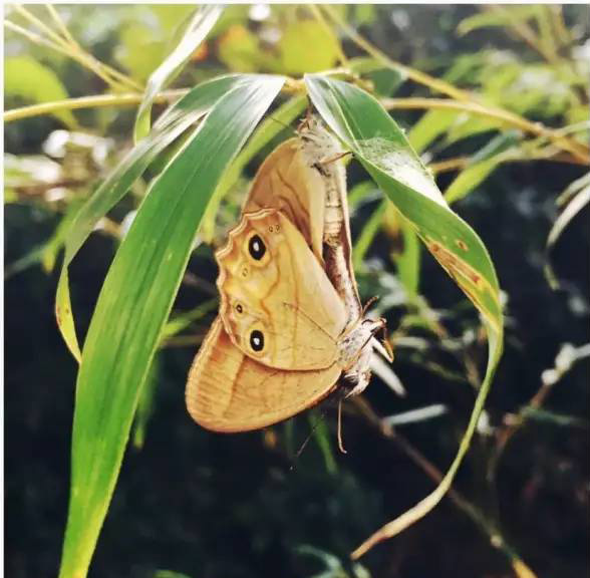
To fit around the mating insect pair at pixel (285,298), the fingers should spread 2.6cm.
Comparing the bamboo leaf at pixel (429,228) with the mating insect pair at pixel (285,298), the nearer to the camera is the bamboo leaf.
